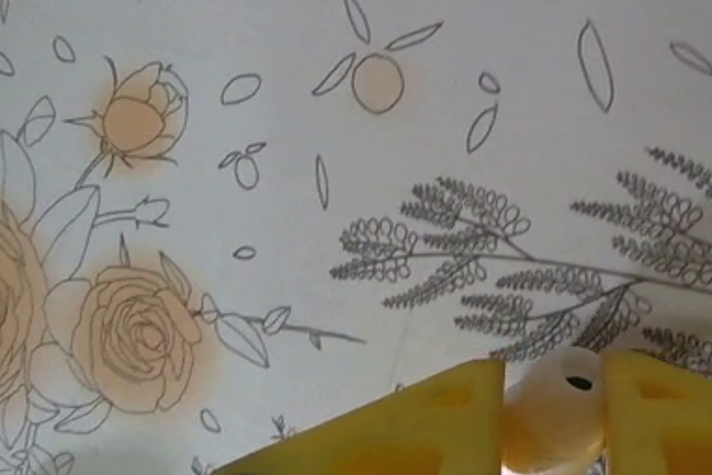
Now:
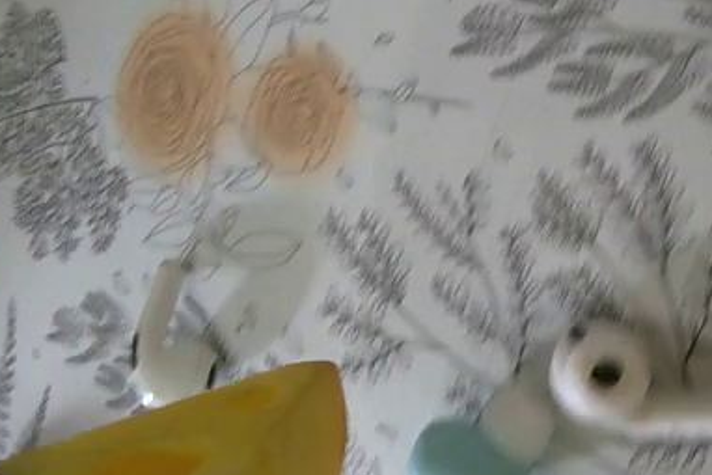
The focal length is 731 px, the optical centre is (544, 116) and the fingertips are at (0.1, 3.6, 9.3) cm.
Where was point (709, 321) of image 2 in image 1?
out of view
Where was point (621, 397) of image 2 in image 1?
out of view
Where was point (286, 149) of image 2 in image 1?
[129, 384]
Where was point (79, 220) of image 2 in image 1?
out of view
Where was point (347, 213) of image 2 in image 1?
[216, 464]
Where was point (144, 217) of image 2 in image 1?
out of view
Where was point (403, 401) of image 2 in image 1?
out of view
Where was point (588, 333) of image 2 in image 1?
out of view
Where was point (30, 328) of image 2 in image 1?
out of view
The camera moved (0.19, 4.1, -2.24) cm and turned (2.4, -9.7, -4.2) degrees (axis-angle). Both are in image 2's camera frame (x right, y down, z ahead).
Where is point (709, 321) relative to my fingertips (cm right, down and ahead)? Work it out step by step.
In image 1: out of view, so can't triangulate
Depth by eye ≈ 11.7 cm
Right of the camera = (x - centre x) · depth / focal length = (709 - 544) · 11.7 / 731 = 2.6 cm
Down from the camera = (y - centre y) · depth / focal length = (321 - 116) · 11.7 / 731 = 3.3 cm
Offset = (right, down, depth) - fingertips = (2.6, 3.3, 11.7) - (0.1, 3.6, 9.3) = (2.5, -0.3, 2.4) cm
Between the fingers? no
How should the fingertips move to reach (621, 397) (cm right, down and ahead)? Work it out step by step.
In image 1: out of view, so can't triangulate
Depth by eye ≈ 11.4 cm
Right of the camera = (x - centre x) · depth / focal length = (621 - 544) · 11.4 / 731 = 1.2 cm
Down from the camera = (y - centre y) · depth / focal length = (397 - 116) · 11.4 / 731 = 4.4 cm
Offset = (right, down, depth) - fingertips = (1.2, 4.4, 11.4) - (0.1, 3.6, 9.3) = (1.1, 0.8, 2.1) cm
Between the fingers? no
